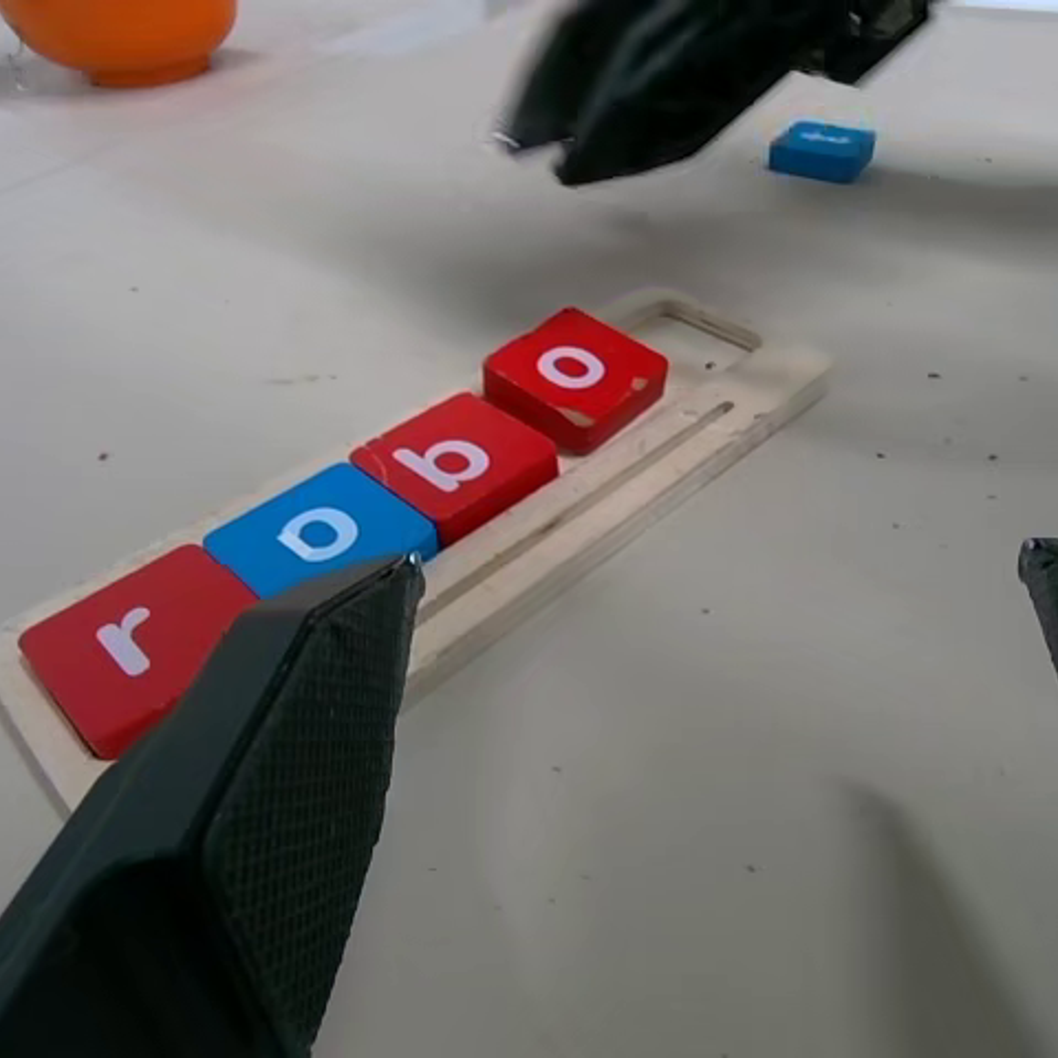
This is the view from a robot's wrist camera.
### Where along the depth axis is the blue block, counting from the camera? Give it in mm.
Approx. 309 mm

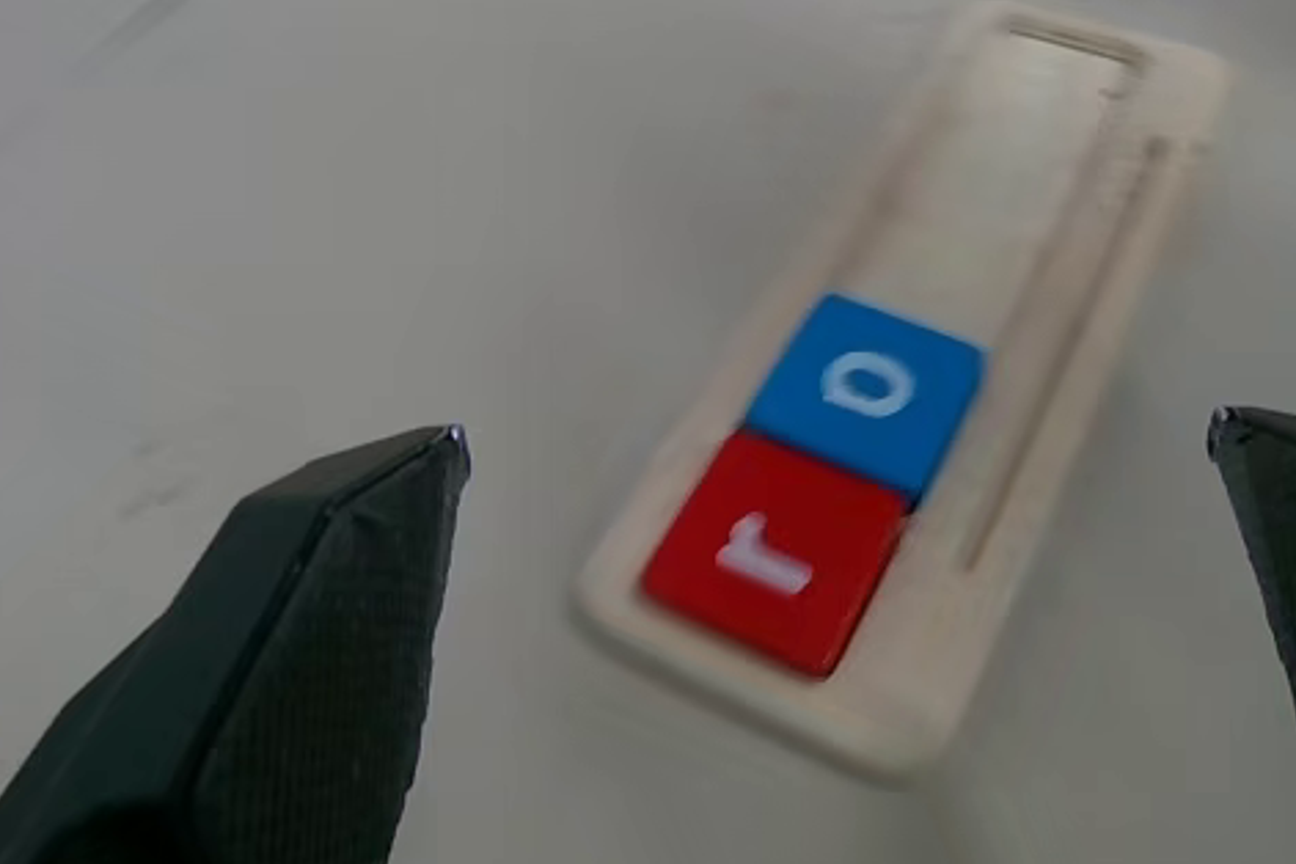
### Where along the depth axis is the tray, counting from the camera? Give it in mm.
Approx. 219 mm

